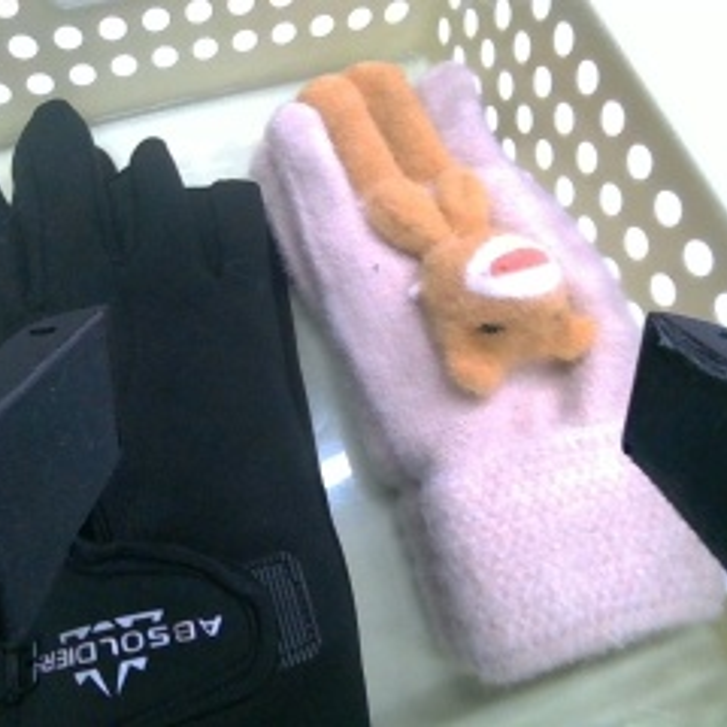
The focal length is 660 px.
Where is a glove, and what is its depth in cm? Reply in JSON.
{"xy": [561, 561], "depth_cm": 15.5}
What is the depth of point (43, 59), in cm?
22.4
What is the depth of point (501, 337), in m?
0.164
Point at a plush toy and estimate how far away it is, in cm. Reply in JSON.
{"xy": [492, 289], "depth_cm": 16.1}
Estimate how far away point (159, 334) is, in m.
0.180
